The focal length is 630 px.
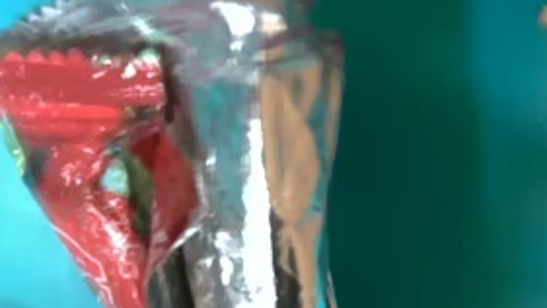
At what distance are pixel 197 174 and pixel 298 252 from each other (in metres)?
0.014

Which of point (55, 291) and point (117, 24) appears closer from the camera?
point (117, 24)

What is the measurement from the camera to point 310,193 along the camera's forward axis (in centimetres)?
7.0

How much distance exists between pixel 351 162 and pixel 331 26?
1.7cm

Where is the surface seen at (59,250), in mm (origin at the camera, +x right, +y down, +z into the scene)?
(-32, 15, 95)

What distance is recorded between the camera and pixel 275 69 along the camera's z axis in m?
0.067

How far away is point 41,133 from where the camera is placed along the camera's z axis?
0.250 feet

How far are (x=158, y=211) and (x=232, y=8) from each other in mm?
25

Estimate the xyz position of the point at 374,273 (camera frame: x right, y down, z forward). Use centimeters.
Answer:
(1.4, 1.7, 8.6)

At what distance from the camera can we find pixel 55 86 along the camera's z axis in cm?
7.4

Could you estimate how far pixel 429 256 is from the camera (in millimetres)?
84

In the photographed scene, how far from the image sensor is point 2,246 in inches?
3.83

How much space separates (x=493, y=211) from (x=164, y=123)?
0.043 meters

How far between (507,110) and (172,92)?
39 millimetres

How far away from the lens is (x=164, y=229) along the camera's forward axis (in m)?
0.075

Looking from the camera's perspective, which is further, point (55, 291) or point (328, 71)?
point (55, 291)

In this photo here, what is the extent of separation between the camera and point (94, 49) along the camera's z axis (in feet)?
0.237

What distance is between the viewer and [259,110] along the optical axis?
67mm

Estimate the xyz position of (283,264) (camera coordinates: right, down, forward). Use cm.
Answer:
(0.1, 1.2, 7.0)
